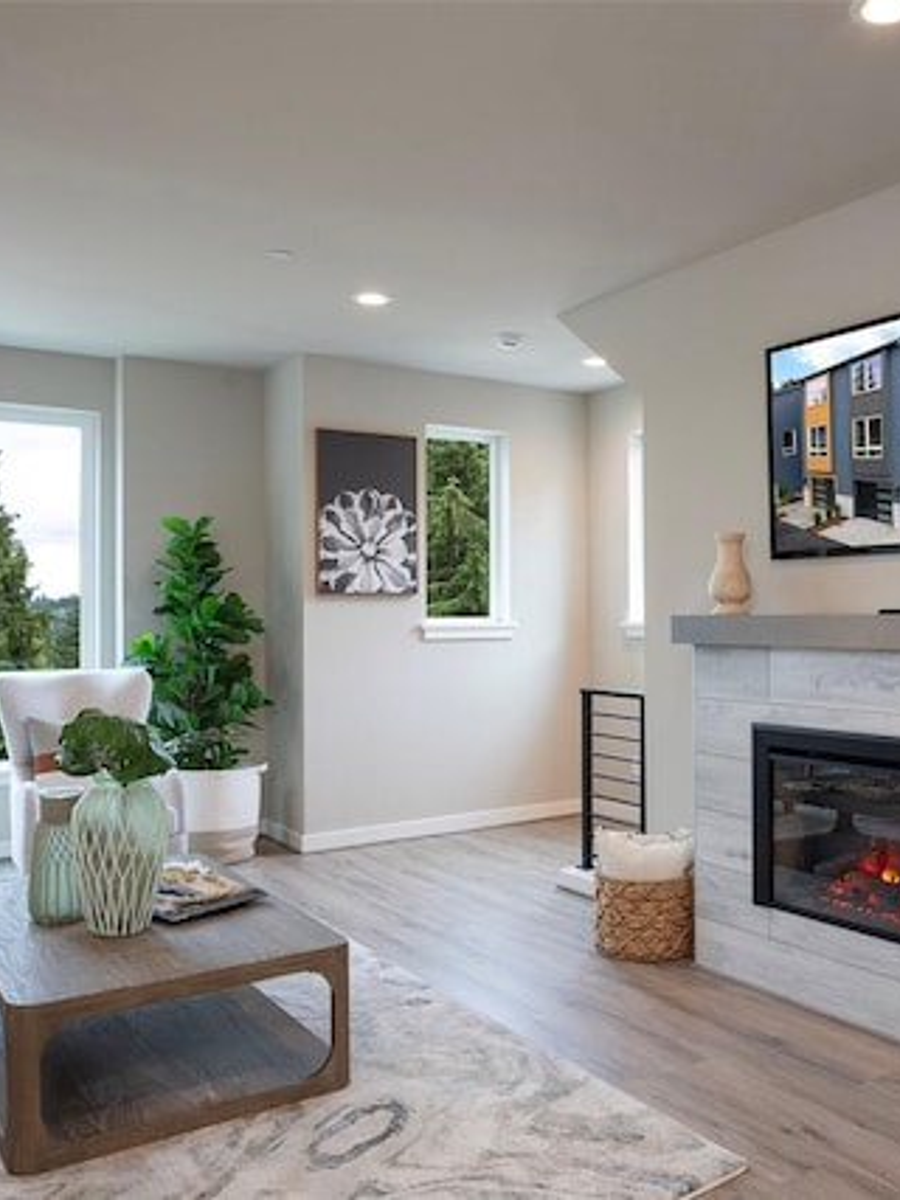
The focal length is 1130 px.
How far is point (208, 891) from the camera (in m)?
3.11
